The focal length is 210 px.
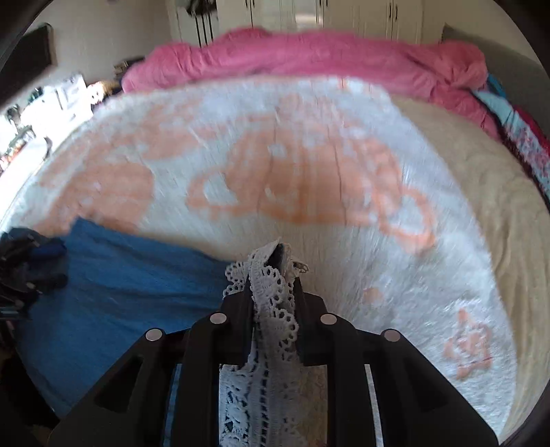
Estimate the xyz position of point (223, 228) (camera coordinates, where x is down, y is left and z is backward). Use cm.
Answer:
(0.2, 4.1, -17.3)

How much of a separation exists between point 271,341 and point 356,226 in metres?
0.119

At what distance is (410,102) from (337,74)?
0.223 meters

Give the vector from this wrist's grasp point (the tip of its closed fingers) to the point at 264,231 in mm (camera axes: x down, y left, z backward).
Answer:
(-32, 8, -39)

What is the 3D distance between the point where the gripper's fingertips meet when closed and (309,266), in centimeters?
3.0

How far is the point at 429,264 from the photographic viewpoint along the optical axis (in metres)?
0.138

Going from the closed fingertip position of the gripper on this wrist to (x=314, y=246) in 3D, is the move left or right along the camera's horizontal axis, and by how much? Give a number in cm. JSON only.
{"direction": "right", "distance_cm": 3.0}

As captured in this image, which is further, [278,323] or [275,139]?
[275,139]

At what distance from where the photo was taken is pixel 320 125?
27.5cm

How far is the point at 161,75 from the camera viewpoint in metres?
0.546

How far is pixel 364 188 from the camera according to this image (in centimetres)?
18.8

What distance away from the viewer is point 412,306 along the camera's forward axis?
0.117 m

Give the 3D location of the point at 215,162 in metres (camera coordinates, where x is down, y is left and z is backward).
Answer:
(-0.075, 0.069, -0.235)

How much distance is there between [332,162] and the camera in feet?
0.709

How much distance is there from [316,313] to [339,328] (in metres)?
0.014

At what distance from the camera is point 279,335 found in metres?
0.079

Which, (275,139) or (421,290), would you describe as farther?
(275,139)

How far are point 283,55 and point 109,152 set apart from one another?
55.8 centimetres

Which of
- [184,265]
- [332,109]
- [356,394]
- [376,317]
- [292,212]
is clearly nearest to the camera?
[356,394]

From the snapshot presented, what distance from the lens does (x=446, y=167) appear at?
0.724ft

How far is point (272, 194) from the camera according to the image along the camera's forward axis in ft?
0.636

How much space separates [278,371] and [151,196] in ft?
0.712

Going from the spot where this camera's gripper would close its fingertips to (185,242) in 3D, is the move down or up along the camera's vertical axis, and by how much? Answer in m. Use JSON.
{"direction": "up", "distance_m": 0.023}

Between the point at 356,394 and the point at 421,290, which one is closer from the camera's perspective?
the point at 356,394

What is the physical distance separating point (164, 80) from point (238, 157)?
2.206 feet

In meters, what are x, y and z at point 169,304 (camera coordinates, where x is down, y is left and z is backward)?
(0.052, 0.068, -0.120)

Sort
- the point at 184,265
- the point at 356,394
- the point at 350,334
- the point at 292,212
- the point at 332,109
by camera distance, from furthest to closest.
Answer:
the point at 332,109, the point at 292,212, the point at 184,265, the point at 350,334, the point at 356,394
